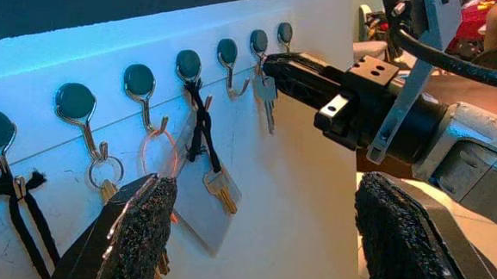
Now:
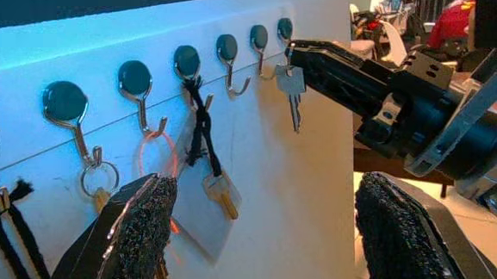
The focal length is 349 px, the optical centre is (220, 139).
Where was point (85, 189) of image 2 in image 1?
[93, 181]
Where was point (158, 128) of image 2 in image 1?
[160, 127]
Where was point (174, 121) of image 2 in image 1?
[176, 120]
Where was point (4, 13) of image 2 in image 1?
[22, 23]
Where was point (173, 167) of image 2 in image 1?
[174, 163]
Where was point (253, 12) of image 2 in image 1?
[253, 18]
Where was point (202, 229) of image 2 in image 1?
[203, 222]
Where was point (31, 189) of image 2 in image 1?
[45, 180]
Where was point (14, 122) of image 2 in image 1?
[30, 120]
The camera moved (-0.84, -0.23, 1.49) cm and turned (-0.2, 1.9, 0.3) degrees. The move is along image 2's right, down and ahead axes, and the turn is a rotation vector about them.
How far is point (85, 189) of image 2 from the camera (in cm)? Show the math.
Same point in image 1: (93, 181)
Lens distortion: small
Corrected for the turn = (93, 181) rotated by (0.2, -1.9, -0.3) degrees = (80, 181)
Parallax in y = 181 − 189 = -8 px, too small to triangulate
Depth ≈ 17.0 cm
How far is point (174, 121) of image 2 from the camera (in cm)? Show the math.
Same point in image 1: (176, 120)
Lens distortion: small
Corrected for the turn = (176, 120) rotated by (0.2, -1.9, -0.3) degrees = (164, 119)
Parallax in x = 164 − 174 = -10 px
Pixels from centre = 164 − 220 = -56 px
Depth = (focal length × move right − pixels from centre × move ahead) / parallax = (349 × (-0.84) − (-56) × 1.49) / (-10) = (-293.16 − (-83.44)) / (-10) = -209.72 / (-10) = 21.0 cm
